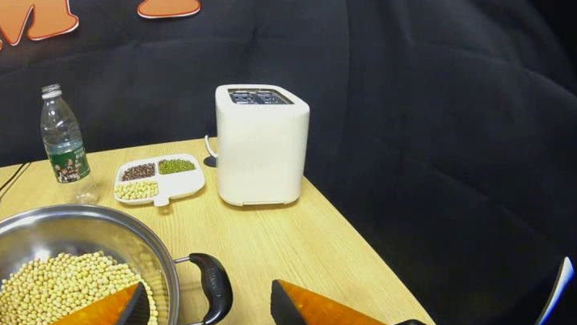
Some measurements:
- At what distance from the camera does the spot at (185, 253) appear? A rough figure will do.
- 260mm
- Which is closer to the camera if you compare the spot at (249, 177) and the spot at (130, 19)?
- the spot at (249, 177)
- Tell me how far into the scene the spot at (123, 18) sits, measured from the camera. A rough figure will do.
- 437mm
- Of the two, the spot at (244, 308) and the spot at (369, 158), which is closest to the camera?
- the spot at (244, 308)
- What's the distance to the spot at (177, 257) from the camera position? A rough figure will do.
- 253mm
